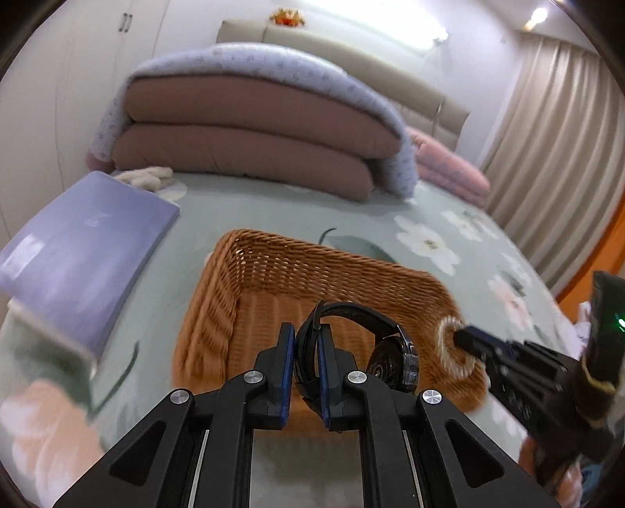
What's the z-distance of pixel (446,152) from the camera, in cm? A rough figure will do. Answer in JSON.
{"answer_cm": 101}
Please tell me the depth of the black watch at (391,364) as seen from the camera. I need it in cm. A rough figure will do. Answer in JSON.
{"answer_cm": 12}
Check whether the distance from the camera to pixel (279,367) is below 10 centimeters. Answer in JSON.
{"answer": true}
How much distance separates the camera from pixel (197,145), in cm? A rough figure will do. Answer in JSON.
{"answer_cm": 39}
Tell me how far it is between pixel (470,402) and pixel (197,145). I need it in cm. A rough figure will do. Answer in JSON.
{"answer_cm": 57}
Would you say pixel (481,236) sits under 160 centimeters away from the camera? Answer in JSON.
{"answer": true}
